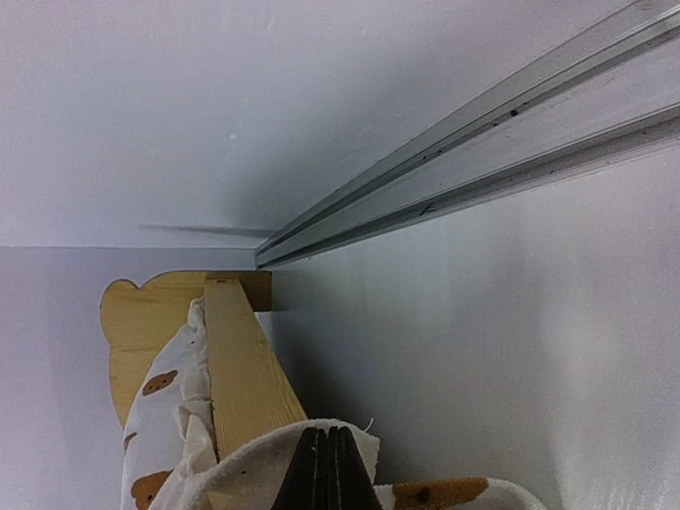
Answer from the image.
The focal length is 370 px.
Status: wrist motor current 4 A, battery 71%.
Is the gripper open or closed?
Closed
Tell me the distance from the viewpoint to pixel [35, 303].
The depth is 64.2 centimetres.
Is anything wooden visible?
Yes, there is a light wooden frame.
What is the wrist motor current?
The wrist motor current is 4 A.
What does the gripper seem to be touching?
Possibly the white fabric
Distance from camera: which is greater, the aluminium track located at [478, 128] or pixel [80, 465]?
Pixel [80, 465] lies farther out.
